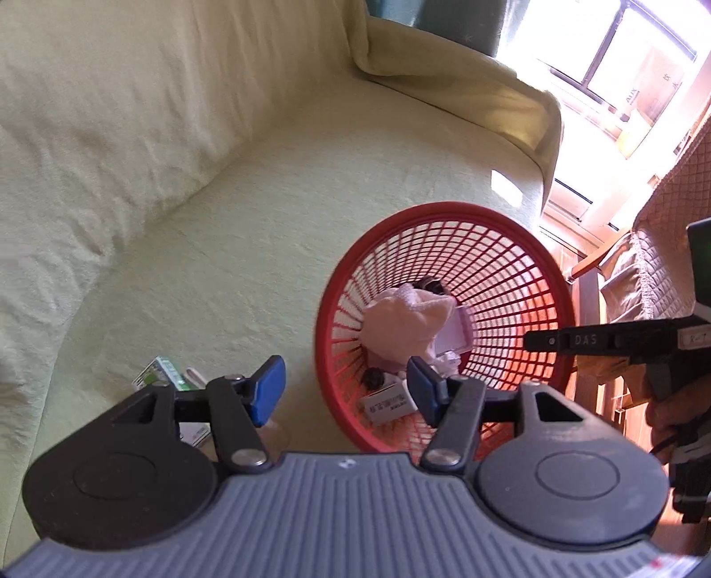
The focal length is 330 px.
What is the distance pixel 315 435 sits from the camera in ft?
1.200

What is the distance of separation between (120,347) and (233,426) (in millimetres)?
440

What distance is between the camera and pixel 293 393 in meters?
0.387

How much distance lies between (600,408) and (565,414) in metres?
1.076

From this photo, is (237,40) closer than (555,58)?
Yes

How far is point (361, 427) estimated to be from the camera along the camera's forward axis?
21.9 centimetres

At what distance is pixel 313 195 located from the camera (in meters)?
0.524

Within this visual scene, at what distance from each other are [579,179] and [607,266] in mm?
599

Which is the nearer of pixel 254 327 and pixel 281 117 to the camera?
pixel 254 327

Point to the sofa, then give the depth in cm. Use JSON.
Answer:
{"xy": [266, 222], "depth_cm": 49.5}

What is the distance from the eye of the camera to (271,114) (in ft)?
1.848

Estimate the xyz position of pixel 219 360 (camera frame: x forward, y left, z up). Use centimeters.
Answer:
(39.8, 16.6, -9.4)

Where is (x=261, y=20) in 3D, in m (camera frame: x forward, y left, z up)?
(0.381, 0.136, 0.420)

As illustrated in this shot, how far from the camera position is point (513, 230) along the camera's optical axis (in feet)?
0.825

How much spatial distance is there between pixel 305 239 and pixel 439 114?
19.00 inches

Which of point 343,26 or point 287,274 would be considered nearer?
point 287,274

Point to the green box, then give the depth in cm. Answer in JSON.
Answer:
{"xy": [162, 372], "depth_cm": 35.5}

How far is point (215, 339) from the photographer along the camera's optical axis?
0.410 meters

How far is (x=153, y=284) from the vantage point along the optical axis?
0.434 metres
